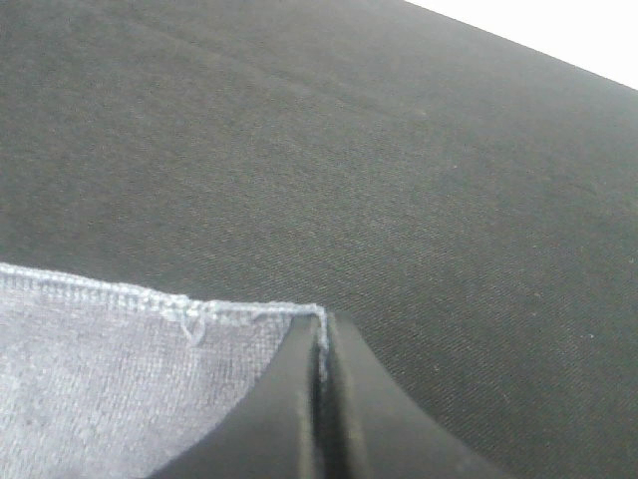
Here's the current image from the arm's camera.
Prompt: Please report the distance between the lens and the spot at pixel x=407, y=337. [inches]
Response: 10.3 inches.

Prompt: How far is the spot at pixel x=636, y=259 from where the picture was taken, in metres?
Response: 0.351 metres.

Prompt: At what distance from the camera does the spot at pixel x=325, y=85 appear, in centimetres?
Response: 39.0 centimetres.

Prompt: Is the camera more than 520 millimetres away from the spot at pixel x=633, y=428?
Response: No.

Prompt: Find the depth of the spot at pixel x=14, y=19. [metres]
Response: 0.346 metres.

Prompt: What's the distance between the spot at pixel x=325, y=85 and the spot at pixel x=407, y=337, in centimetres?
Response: 21.5 centimetres.

